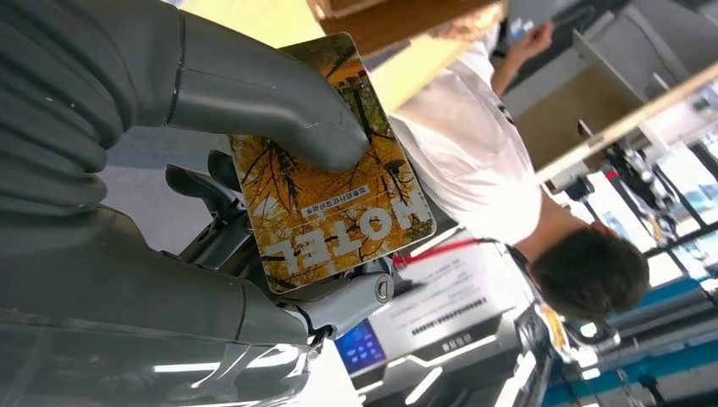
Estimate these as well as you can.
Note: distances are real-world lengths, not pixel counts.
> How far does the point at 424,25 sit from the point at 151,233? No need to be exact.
It comes to 2194 millimetres.
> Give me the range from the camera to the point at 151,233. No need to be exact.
Depth: 2079 millimetres.
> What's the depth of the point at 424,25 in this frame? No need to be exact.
Estimated at 289 millimetres.
